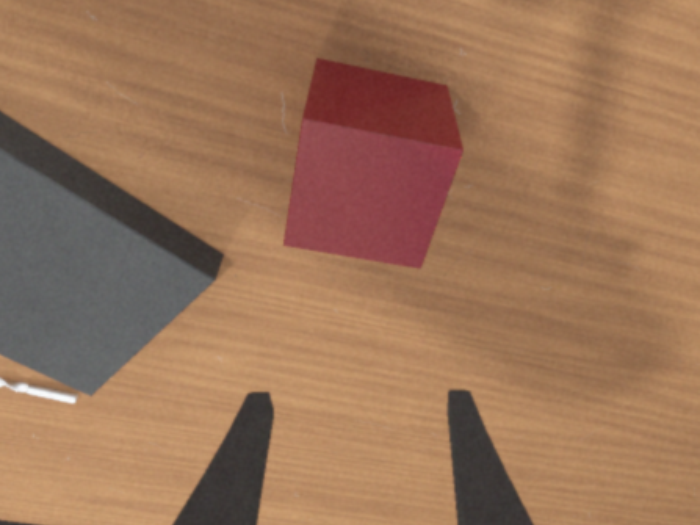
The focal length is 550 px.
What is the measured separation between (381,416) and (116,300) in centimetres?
19.4

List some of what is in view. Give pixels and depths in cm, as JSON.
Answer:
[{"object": "box", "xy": [19, 238], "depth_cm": 27.0}, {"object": "cube", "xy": [371, 165], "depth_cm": 19.5}]

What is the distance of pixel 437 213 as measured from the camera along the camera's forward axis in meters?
0.21

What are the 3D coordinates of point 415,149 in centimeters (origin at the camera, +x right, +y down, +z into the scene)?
(2.3, -3.9, 19.0)

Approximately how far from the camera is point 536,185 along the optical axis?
264 millimetres

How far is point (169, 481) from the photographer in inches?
18.10

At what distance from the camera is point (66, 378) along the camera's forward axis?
340 mm

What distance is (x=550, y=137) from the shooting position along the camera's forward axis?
24.6cm

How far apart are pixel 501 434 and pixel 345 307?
0.554ft

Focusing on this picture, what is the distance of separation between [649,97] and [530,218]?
7.7cm

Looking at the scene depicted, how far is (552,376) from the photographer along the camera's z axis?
0.36 metres

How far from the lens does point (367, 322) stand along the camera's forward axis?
331mm

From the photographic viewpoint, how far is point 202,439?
16.48 inches

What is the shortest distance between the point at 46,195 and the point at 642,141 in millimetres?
272

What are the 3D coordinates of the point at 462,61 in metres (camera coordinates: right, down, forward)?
(0.047, -0.084, 0.225)
